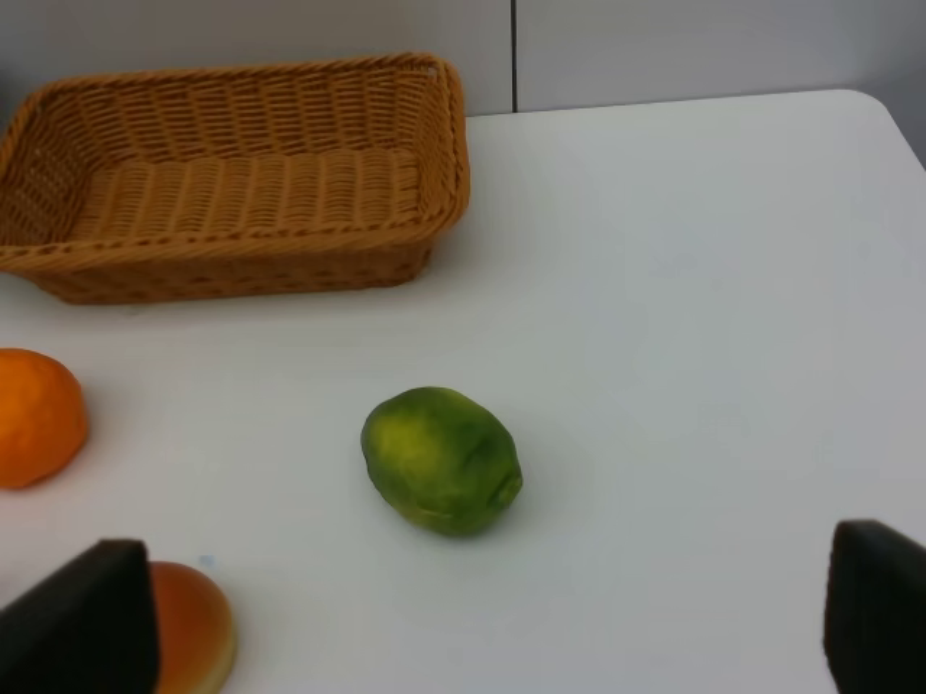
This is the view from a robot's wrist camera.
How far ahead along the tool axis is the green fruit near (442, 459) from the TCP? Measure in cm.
23.9 cm.
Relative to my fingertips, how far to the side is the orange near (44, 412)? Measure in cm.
20.8 cm left.
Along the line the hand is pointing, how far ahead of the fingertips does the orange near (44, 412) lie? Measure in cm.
29.1 cm.
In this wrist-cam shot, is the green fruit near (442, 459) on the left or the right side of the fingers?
Left.
